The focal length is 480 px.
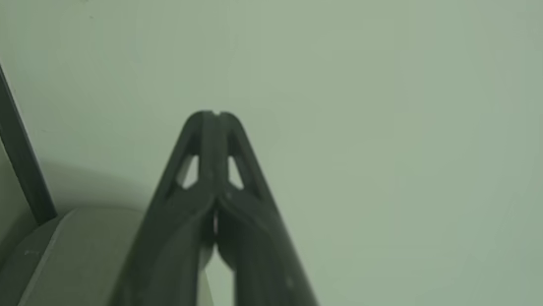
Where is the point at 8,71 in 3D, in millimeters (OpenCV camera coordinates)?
(-383, -118, 650)

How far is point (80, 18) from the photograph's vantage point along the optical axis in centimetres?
60.8

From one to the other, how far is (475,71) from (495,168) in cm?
16.1

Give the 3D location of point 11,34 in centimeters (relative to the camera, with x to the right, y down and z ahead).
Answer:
(-36.2, -16.4, 61.7)

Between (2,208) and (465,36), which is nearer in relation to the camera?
(465,36)

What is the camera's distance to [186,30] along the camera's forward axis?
0.626m

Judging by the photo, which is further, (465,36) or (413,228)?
(413,228)

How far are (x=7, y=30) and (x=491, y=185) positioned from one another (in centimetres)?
73.0

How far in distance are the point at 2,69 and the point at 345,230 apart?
593mm

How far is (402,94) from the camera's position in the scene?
0.676 m

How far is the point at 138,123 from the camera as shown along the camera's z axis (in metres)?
0.708

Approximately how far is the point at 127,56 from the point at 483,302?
27.89 inches

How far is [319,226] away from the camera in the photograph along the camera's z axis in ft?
2.691

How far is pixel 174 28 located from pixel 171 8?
0.028m

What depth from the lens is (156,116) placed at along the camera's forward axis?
70.3 centimetres

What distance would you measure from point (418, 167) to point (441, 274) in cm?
21.2

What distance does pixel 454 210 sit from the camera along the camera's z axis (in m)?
0.770

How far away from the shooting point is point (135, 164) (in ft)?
2.471

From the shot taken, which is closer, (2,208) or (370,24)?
(370,24)

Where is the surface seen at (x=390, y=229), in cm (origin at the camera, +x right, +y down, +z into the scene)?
(18.6, 11.9, 79.7)

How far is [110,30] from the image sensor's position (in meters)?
0.620
